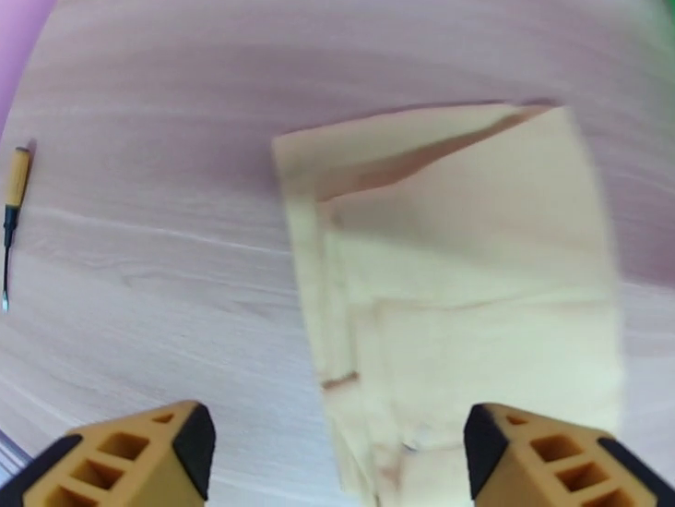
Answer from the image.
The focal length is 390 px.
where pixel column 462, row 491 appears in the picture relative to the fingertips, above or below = below
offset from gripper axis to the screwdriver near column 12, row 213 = left 12.2 inches, down 0.8 inches
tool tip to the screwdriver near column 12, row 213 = 14.3 inches
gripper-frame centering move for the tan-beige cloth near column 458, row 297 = right 3.0 inches, down 2.4 inches
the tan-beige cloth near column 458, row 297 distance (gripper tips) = 6.5 inches
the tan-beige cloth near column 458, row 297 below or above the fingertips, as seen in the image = above
